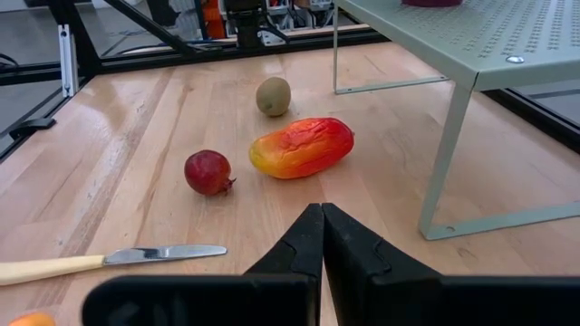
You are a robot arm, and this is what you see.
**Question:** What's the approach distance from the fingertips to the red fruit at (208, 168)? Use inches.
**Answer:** Something like 7.4 in.

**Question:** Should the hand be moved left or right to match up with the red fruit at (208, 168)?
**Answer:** Should be left.

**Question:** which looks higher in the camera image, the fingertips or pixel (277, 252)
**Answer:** The fingertips are higher in the camera image.

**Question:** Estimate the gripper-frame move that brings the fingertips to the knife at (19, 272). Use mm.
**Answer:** It's 248 mm to the left, 121 mm down and 106 mm forward in the gripper's frame.

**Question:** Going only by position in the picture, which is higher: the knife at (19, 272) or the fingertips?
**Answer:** The fingertips are higher in the picture.

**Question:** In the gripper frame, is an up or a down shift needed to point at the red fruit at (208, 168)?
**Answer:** Shift down.

